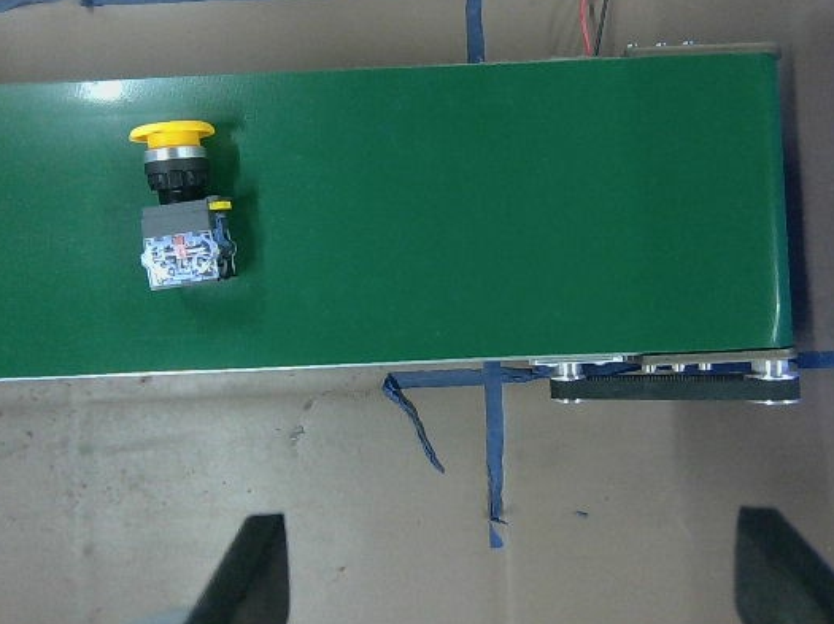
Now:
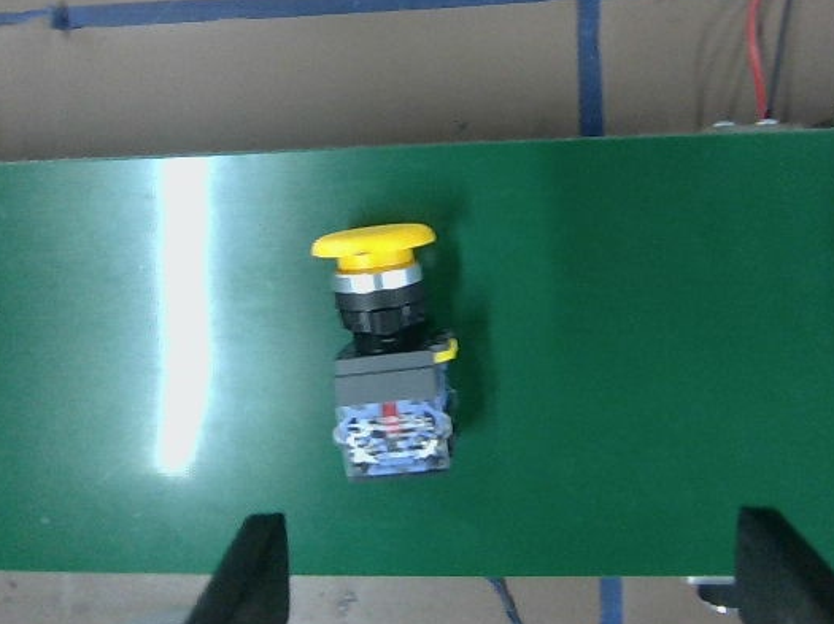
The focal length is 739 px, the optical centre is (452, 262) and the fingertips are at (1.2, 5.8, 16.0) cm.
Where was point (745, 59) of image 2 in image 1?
[580, 28]
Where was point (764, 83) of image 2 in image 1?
[591, 43]
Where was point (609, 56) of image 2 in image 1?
[488, 26]
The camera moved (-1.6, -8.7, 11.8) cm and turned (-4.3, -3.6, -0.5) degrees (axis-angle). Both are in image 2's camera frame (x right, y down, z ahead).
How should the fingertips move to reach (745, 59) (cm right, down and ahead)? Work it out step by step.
Match in image 1: (580, 28)
Lens distortion: small
Without the rotation = (580, 28) rotated by (4.3, 3.6, 0.5) degrees = (635, -37)
Disparity in x = 635 - 745 = -110 px
Pixels from centre = 635 - 452 = 183 px
Depth = (focal length · move right - pixels from centre · move ahead) / disparity = (739 · (-1.6) - 183 · 11.8) / (-110) = (-1182.4 - 2159.4) / (-110) = -3341.8 / (-110) = 30.4 cm
Right of the camera = (x - centre x) · depth / focal length = (745 - 452) · 30.4 / 739 = 12.1 cm
Down from the camera = (y - centre y) · depth / focal length = (59 - 262) · 30.4 / 739 = -8.4 cm
Offset = (right, down, depth) - fingertips = (12.1, -8.4, 30.4) - (1.2, 5.8, 16.0) = (10.9, -14.2, 14.4) cm
Would closing now pinch that exact spot? no
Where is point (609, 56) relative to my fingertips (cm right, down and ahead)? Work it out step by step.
Match in image 1: (488, 26)
Lens distortion: small
Without the rotation = (488, 26) rotated by (4.3, 3.6, 0.5) degrees = (539, -38)
Disparity in y = -38 - 56 = -94 px
Pixels from centre = -38 - 262 = -300 px
Depth = (focal length · move down - pixels from centre · move ahead) / disparity = (739 · (-8.7) - (-300) · 11.8) / (-94) = (-6429.3 - (-3540)) / (-94) = -2889.3 / (-94) = 30.7 cm
Right of the camera = (x - centre x) · depth / focal length = (609 - 452) · 30.7 / 739 = 6.5 cm
Down from the camera = (y - centre y) · depth / focal length = (56 - 262) · 30.7 / 739 = -8.6 cm
Offset = (right, down, depth) - fingertips = (6.5, -8.6, 30.7) - (1.2, 5.8, 16.0) = (5.3, -14.4, 14.7) cm
Would closing now pinch that exact spot? no
